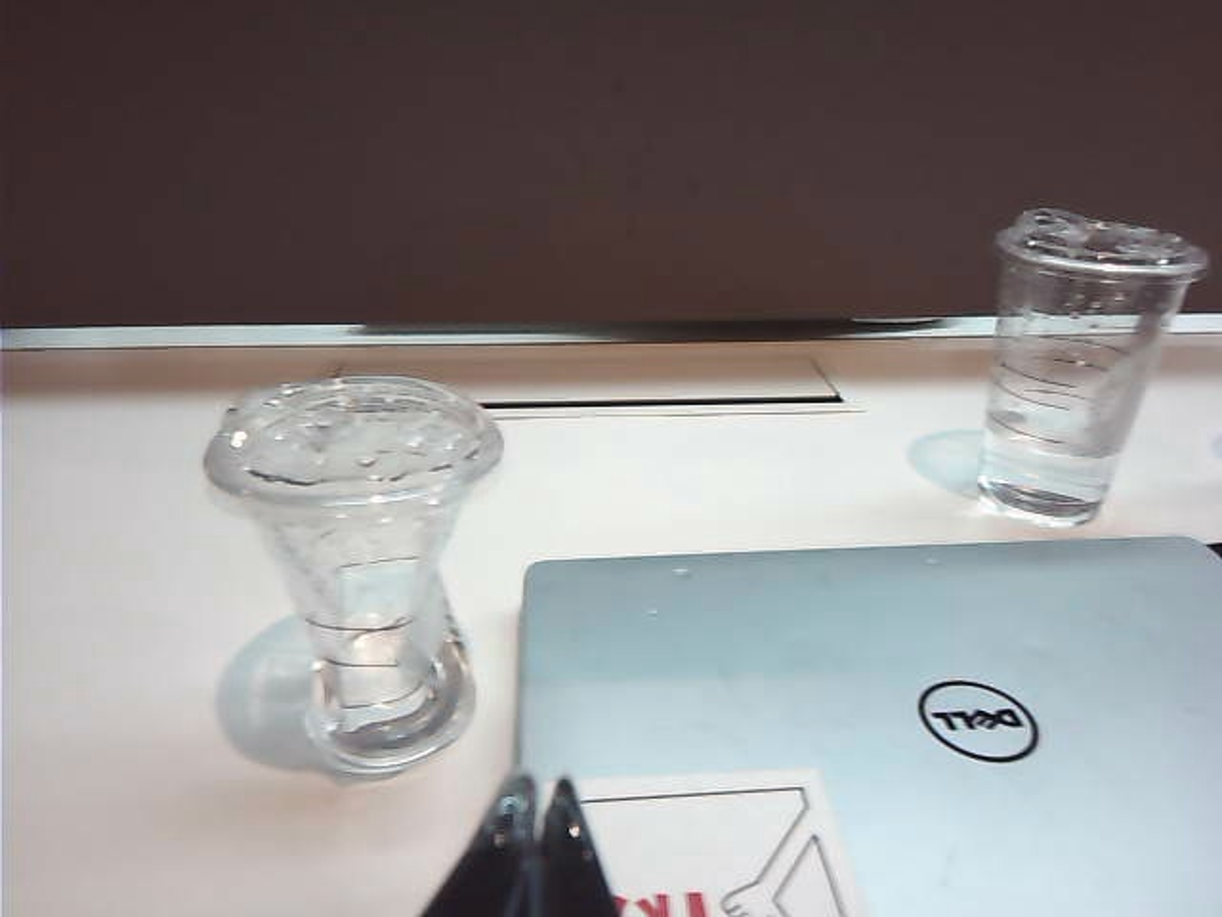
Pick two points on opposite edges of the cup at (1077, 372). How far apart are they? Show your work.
Real size ≈ 16.7 cm
Opposite edges: (1047, 525), (1107, 221)
Size in the image = √((1107 - 1047)² + (525 - 221)²) = 310 px
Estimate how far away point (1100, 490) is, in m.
0.482
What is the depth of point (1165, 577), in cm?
40.7
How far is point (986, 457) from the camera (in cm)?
50.1
